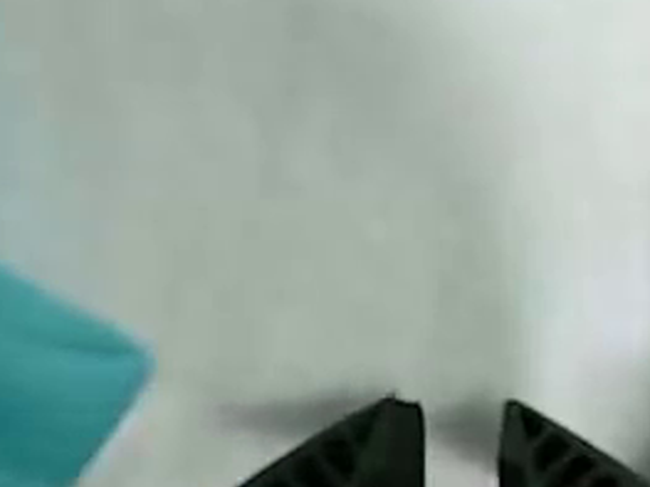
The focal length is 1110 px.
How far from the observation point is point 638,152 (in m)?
0.110

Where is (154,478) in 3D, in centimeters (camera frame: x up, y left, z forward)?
(-2.6, 1.9, 12.9)

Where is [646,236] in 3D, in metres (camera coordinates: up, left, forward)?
(0.001, -0.033, 0.113)

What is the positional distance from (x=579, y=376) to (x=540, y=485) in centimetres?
1.8

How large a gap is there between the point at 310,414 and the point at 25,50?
0.155ft

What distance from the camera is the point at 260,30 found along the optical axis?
0.363 ft

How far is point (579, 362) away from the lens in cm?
11.8

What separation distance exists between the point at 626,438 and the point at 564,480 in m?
0.016

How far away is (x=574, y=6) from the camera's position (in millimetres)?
106

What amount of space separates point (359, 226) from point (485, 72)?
2.1cm

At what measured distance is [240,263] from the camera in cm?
11.9

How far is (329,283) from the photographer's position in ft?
0.389

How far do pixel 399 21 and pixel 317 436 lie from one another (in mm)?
42

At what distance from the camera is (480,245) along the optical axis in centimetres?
11.5

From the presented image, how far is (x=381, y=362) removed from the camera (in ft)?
0.396

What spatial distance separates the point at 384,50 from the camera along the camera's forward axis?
0.360 feet

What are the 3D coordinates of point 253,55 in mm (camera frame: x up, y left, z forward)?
(18, 7, 111)
